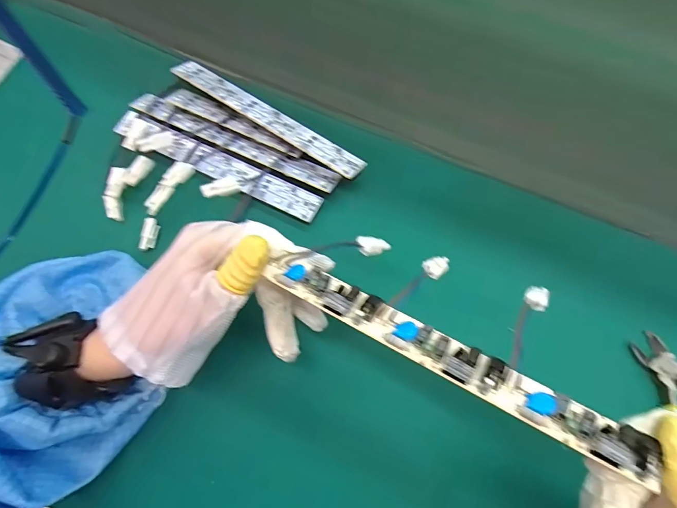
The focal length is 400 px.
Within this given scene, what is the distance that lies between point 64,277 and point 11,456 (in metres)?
0.113

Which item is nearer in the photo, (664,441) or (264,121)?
(664,441)

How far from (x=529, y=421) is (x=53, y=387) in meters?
0.244

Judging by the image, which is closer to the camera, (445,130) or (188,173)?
(188,173)

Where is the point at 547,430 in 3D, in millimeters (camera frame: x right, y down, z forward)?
(87, 74, 166)

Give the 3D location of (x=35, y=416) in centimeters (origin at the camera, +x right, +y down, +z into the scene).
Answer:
(-16.8, 9.0, 22.0)

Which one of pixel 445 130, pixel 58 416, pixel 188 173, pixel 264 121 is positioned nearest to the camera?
pixel 58 416

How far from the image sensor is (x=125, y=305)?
22.6cm

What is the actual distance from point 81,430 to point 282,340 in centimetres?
12.6

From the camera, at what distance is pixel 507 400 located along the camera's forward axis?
0.175 metres

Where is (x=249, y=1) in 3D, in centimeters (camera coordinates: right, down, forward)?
(-8.6, -24.3, 38.3)

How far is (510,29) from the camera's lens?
0.512m

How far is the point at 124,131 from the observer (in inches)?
13.88

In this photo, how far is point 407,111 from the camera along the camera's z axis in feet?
1.722

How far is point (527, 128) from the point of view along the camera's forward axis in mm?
525

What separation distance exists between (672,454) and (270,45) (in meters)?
0.438

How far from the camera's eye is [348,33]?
469 millimetres

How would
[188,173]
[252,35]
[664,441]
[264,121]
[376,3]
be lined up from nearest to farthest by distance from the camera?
[664,441] → [188,173] → [264,121] → [252,35] → [376,3]

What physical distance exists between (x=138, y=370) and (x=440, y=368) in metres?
0.162

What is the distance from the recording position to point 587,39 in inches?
19.24

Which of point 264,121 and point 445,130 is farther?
point 445,130

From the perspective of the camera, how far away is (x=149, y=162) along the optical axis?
0.339 m

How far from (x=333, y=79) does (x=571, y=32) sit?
30.5cm
